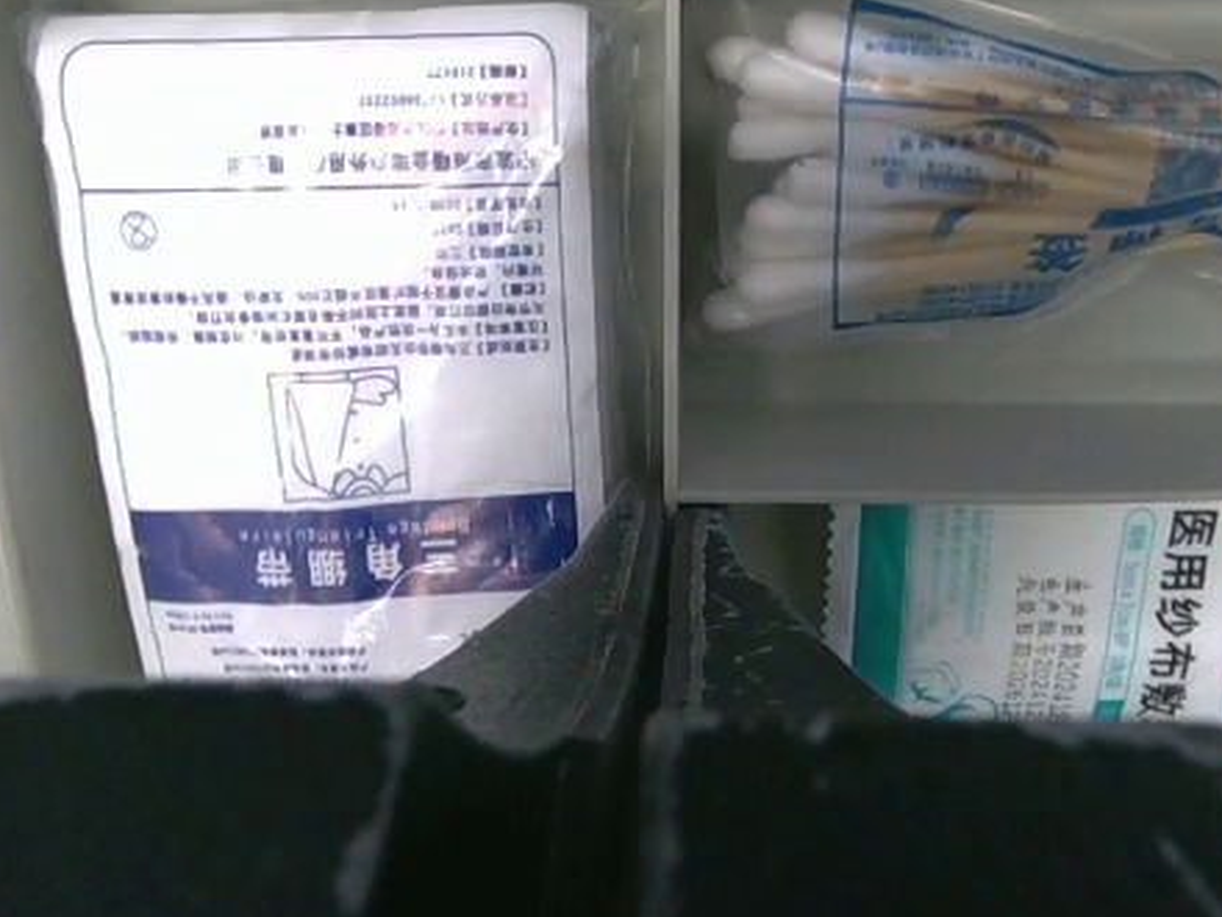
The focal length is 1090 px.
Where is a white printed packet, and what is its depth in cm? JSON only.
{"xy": [323, 215], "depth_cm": 12.5}
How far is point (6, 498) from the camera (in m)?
0.129
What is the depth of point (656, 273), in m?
0.142
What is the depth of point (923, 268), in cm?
14.2
